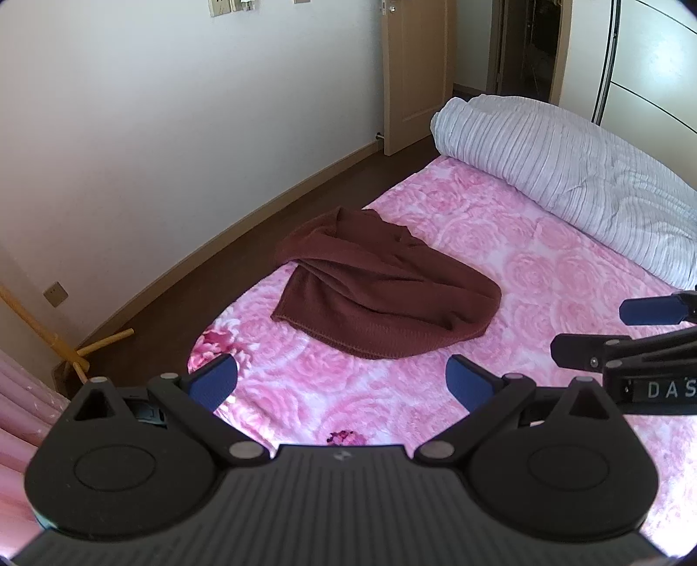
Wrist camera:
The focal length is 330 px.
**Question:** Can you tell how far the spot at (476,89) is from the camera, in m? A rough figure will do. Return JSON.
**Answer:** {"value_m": 3.1}

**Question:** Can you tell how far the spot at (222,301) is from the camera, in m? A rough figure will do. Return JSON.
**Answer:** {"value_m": 1.2}

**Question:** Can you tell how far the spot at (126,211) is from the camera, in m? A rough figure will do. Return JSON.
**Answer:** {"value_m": 1.0}

